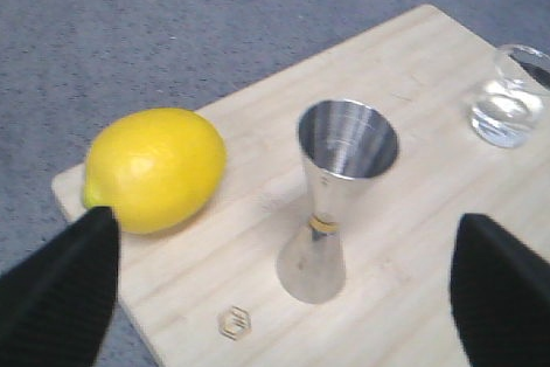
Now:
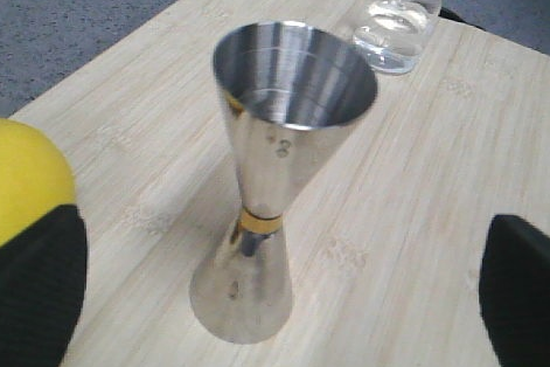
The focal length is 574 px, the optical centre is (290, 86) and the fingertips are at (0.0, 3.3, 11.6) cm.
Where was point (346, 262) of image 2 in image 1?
[392, 277]
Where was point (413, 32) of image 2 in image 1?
[528, 115]
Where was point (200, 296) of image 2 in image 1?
[282, 260]
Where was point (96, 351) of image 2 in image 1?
[212, 268]
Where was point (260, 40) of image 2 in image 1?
[334, 110]
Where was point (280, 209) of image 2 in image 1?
[336, 220]
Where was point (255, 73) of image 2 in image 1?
[328, 129]
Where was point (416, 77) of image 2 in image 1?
[520, 154]
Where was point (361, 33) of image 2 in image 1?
[480, 105]
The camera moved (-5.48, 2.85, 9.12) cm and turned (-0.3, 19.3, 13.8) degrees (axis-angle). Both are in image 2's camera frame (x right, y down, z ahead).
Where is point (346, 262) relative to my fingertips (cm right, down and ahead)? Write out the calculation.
Same point in image 1: (392, 277)
Lens distortion: small
With the camera's turn undone = (392, 277) rotated by (0.3, -19.3, -13.8) degrees = (241, 265)
Shift in x = 241 - 346 = -105 px
Pixels from centre = 241 - 290 = -49 px
Depth = (focal length · move right - pixels from centre · move ahead) / shift = (574 · (-5.48) - (-49) · 9.12) / (-105) = (-3145.52 - (-446.88)) / (-105) = -2698.64 / (-105) = 25.7 cm
Right of the camera = (x - centre x) · depth / focal length = (346 - 290) · 25.7 / 574 = 2.5 cm
Down from the camera = (y - centre y) · depth / focal length = (262 - 86) · 25.7 / 574 = 7.9 cm
Offset = (right, down, depth) - fingertips = (2.5, 7.9, 25.7) - (0.0, 3.3, 11.6) = (2.5, 4.6, 14.1) cm
Between the fingers? no
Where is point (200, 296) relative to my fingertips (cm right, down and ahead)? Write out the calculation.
Same point in image 1: (282, 260)
Lens distortion: small
With the camera's turn undone = (282, 260) rotated by (0.3, -19.3, -13.8) degrees = (127, 286)
Shift in x = 127 - 200 = -73 px
Pixels from centre = 127 - 290 = -163 px
Depth = (focal length · move right - pixels from centre · move ahead) / shift = (574 · (-5.48) - (-163) · 9.12) / (-73) = (-3145.52 - (-1486.56)) / (-73) = -1658.96 / (-73) = 22.7 cm
Right of the camera = (x - centre x) · depth / focal length = (200 - 290) · 22.7 / 574 = -3.6 cm
Down from the camera = (y - centre y) · depth / focal length = (296 - 86) · 22.7 / 574 = 8.3 cm
Offset = (right, down, depth) - fingertips = (-3.6, 8.3, 22.7) - (0.0, 3.3, 11.6) = (-3.6, 5.0, 11.1) cm
Between the fingers? no
